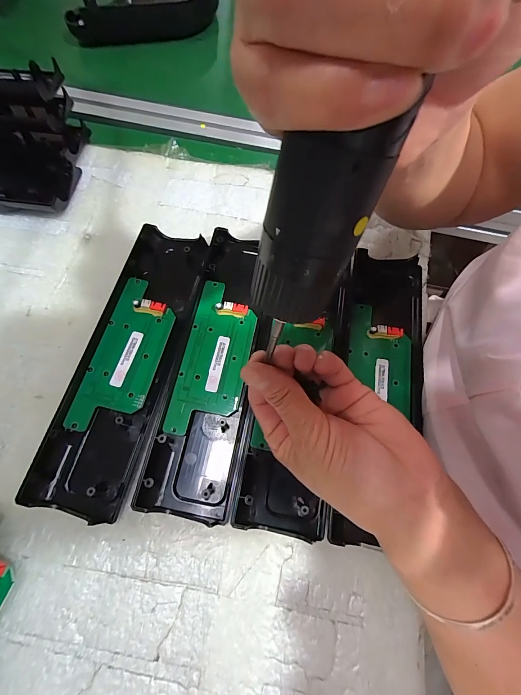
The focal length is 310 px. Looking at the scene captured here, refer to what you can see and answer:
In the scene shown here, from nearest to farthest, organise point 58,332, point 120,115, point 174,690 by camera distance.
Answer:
1. point 174,690
2. point 58,332
3. point 120,115

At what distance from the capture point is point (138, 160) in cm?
35.1

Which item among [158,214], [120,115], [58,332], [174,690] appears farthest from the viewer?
[120,115]

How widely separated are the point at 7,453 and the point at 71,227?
0.22 meters

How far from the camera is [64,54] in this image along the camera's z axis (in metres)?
0.42

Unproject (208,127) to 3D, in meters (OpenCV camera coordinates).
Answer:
(-0.064, -0.271, 0.384)

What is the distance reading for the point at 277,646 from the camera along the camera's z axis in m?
0.21

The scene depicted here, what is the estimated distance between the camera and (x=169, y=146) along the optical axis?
1.213 ft

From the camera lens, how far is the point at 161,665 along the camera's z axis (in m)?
0.21

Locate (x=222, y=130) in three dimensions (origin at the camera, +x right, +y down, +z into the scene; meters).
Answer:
(-0.046, -0.265, 0.382)

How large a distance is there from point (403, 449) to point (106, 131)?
1.521 ft

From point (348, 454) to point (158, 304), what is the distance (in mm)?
202

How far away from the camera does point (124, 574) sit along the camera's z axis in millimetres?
221

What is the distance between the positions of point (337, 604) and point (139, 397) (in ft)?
0.69

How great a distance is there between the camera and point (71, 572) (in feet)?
0.72

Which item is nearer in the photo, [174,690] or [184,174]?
[174,690]

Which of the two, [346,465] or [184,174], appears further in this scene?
[184,174]

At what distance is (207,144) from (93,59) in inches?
8.70

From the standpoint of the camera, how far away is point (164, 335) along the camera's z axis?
0.27 m

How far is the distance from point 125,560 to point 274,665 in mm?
123

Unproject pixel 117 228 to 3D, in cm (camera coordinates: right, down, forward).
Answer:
(-14.7, -12.2, 32.0)

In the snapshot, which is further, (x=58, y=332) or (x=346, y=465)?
(x=58, y=332)

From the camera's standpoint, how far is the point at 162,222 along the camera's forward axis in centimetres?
32.3
